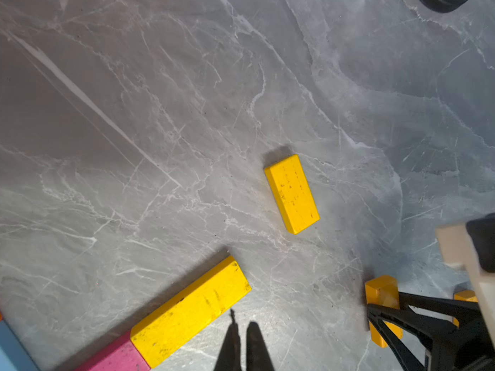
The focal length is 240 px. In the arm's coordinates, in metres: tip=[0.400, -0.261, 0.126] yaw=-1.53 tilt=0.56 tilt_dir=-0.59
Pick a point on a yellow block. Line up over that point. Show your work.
Yellow block: pixel (204, 301)
Going straight down, the gripper lands at: (200, 263)
Error right in the image ≈ 0.000 m
Error up in the image ≈ -0.024 m
Image right, in the arm's axes = (cos(yaw), sin(yaw)) = (cos(-1.53), sin(-1.53)) = (0.041, -0.999)
Image up, in the arm's axes = (-sin(yaw), cos(yaw)) = (0.999, 0.041)
Move = error right × image right + error up × image up = 0.000 × (0.041, -0.999) + (-0.024) × (0.999, 0.041) = (-0.024, -0.001) m
New position = tip + move = (0.400, -0.261) + (-0.024, -0.001) = (0.376, -0.262) m
Length of the move = √((-0.024)² + (-0.001)²) = 0.024 m
Lined up to begin with (within 0.02 m)? 0.024 ≥ 0.02, so no
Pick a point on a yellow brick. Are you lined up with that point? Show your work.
Yellow brick: pixel (382, 287)
Going straight down, the gripper lands at: (200, 263)
Error right in the image ≈ 0.177 m
Error up in the image ≈ -0.036 m
Image right, in the arm's axes = (cos(yaw), sin(yaw)) = (cos(-1.53), sin(-1.53)) = (0.041, -0.999)
Image up, in the arm's axes = (-sin(yaw), cos(yaw)) = (0.999, 0.041)
Move = error right × image right + error up × image up = 0.177 × (0.041, -0.999) + (-0.036) × (0.999, 0.041) = (-0.029, -0.178) m
New position = tip + move = (0.400, -0.261) + (-0.029, -0.178) = (0.371, -0.439) m
Length of the move = √((-0.029)² + (-0.178)²) = 0.180 m
Lined up (within 0.02 m)? 0.180 ≥ 0.02, so no
